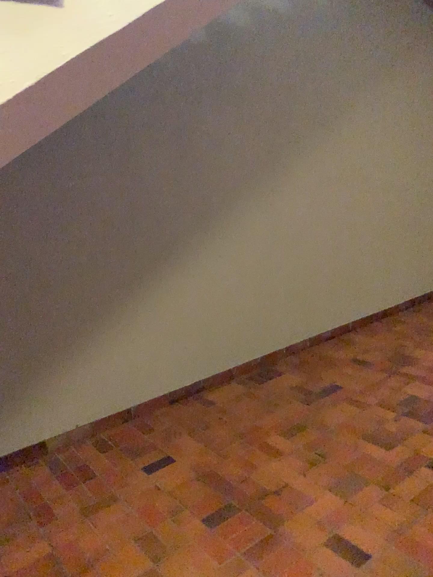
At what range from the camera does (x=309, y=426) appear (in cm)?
307

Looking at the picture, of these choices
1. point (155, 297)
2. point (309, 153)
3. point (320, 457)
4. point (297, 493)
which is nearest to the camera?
point (297, 493)

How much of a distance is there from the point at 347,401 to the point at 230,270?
132 cm

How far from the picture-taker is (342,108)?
4418mm

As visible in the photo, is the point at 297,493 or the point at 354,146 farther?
the point at 354,146

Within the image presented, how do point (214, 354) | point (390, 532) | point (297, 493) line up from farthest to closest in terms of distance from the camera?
1. point (214, 354)
2. point (297, 493)
3. point (390, 532)

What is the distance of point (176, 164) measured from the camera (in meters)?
3.46

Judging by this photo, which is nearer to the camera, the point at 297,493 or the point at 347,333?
the point at 297,493

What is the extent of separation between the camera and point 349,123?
4500mm

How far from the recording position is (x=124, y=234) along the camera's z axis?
328 cm

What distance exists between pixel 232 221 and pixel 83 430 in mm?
1890

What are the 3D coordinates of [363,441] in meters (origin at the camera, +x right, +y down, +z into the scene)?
(0.87, 0.94, 2.84)

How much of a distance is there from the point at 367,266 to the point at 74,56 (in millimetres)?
4146

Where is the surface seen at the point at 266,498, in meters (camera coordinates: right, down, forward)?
(0.25, 1.09, 2.43)

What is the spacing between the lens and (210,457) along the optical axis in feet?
9.30

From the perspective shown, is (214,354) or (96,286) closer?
(96,286)

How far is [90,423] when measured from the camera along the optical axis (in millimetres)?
3305

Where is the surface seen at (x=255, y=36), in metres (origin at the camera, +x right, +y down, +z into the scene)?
(0.30, -1.90, 3.72)

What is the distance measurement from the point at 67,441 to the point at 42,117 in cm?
232

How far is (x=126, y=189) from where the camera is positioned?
3250 mm

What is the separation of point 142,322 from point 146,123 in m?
1.37

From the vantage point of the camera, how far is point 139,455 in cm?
293

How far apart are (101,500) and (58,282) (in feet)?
4.31
